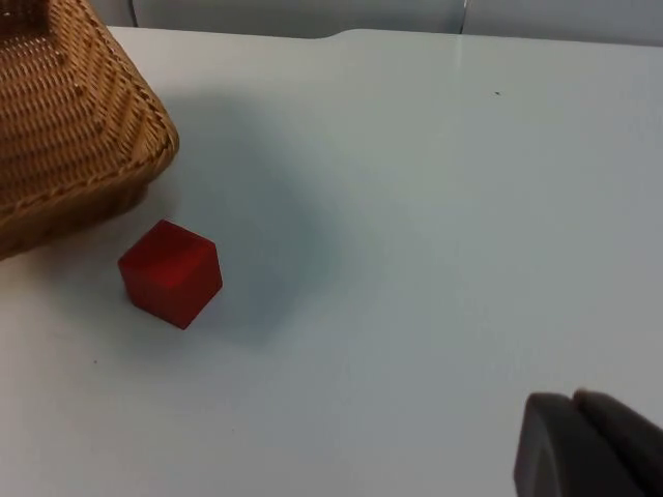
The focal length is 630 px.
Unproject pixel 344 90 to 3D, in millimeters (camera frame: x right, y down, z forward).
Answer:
(15, -186, 668)

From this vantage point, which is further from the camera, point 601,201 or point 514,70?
point 514,70

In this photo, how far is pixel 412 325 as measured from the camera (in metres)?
0.469

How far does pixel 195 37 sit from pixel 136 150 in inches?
11.57

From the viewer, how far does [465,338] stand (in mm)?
462

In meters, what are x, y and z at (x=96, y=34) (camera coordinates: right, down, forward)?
(-0.183, -0.183, 0.501)

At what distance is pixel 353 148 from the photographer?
605 millimetres

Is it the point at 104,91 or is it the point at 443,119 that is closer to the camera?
the point at 104,91

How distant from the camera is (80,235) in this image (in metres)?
0.525

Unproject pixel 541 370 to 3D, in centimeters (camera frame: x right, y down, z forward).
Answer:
(14.8, 7.3, 44.5)

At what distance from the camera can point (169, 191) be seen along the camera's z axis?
1.846ft

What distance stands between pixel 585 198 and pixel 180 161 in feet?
1.207

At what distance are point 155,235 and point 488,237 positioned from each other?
0.268 meters

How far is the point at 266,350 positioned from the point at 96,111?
0.890ft

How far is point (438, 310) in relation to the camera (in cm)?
47.8

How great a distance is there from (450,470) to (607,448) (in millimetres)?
316

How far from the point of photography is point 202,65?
696 millimetres

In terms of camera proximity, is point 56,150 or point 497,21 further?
point 497,21

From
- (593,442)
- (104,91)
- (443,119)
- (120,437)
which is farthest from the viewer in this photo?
(443,119)

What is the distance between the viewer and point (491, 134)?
0.622m

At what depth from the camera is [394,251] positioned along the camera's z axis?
1.701 feet

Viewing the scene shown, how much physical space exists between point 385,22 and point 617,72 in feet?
0.897

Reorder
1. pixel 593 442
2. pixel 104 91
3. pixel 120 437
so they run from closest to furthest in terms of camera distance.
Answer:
pixel 593 442 → pixel 120 437 → pixel 104 91
